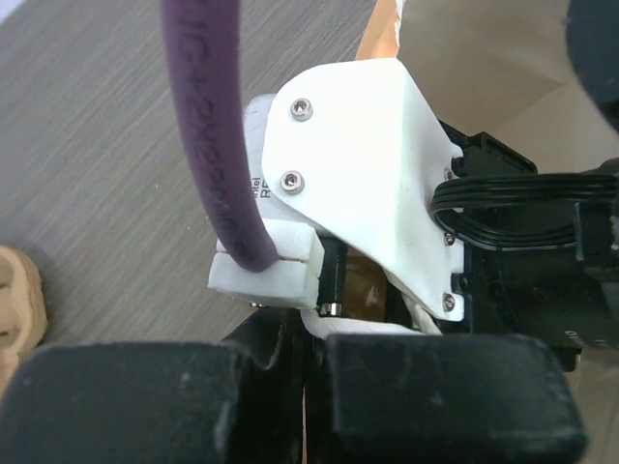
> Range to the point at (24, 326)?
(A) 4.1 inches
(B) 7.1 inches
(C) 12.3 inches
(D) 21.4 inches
(C)
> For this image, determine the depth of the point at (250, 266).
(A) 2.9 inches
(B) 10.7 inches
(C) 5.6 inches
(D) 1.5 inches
(A)
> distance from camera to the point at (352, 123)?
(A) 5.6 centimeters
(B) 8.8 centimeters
(B)
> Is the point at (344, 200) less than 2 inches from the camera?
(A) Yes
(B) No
(B)
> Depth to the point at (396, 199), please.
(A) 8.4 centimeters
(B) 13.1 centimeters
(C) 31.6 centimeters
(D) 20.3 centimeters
(A)
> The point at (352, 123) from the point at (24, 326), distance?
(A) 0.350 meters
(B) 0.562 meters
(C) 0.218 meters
(A)
